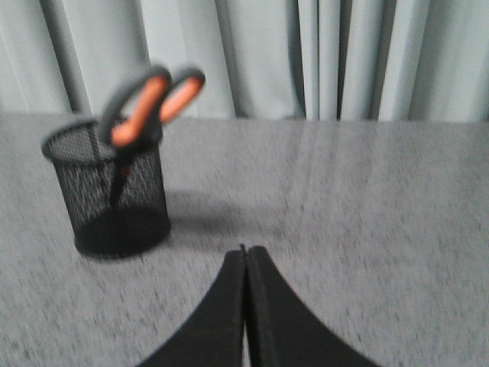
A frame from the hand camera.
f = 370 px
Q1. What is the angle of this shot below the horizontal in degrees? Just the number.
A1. 30

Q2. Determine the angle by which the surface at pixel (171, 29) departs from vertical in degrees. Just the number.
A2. 2

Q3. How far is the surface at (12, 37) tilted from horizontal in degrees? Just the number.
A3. 87

